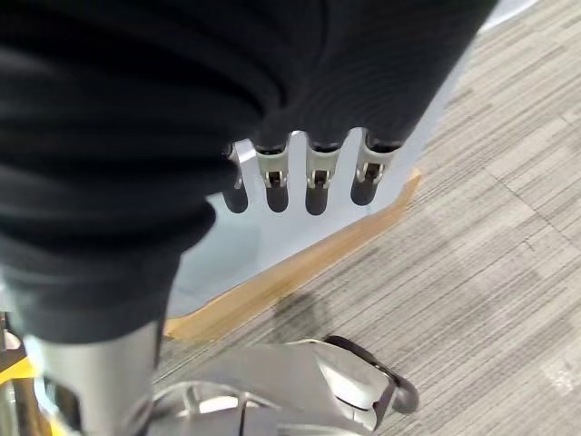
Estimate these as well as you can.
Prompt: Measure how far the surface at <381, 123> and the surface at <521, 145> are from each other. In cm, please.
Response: ~85.4 centimetres

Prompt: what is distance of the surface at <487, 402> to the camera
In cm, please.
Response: ~51.7 centimetres

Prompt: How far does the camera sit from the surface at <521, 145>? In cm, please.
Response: ~70.7 centimetres

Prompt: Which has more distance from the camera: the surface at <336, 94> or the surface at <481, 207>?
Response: The surface at <481, 207>

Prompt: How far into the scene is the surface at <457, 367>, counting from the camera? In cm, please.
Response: ~54.5 centimetres

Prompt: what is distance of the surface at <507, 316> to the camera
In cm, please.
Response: ~55.7 centimetres

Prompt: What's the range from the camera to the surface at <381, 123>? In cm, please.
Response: ~9.4 centimetres

